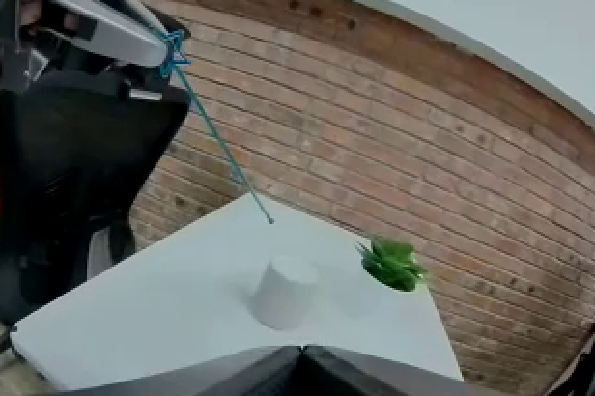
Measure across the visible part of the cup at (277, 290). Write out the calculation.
Physical span ≈ 8.2 cm
Endpoints: (259, 281), (309, 305)
Span in the image = √((309 − 259)² + (305 − 281)²) = 55 px
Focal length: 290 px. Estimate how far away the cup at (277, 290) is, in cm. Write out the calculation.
Depth = focal length × physical span / span in the image = 290 × 8.2 / 55 = 43.2 cm
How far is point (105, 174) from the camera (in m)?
0.667
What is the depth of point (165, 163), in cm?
102.6
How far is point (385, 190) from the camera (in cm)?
96.0
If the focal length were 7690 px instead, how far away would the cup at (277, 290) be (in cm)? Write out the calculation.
Depth = focal length × physical span / span in the image = 7690 × 8.2 / 55 = 1146.5 cm
